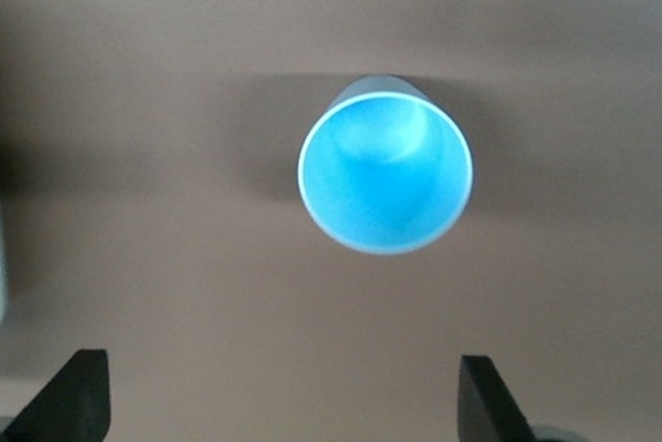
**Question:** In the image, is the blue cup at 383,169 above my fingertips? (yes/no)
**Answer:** Yes

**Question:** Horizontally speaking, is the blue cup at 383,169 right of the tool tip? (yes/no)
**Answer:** Yes

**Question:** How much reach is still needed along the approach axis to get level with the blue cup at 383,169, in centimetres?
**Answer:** 18.9

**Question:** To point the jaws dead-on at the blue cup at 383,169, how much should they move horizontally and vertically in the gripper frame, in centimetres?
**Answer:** right 4.6, then up 4.1

